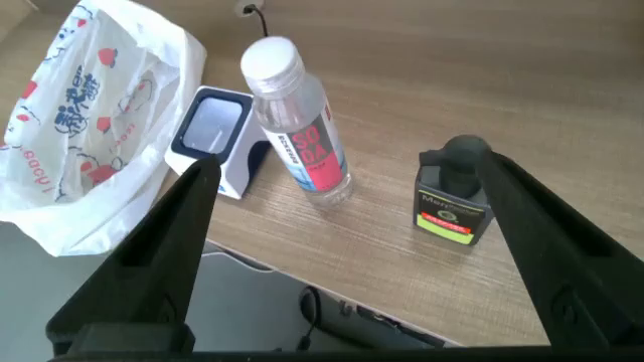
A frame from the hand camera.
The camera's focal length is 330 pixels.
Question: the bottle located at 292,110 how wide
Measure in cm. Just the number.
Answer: 5

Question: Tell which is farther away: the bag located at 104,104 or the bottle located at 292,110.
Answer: bag

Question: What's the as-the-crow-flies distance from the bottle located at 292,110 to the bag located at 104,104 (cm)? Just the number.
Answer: 43

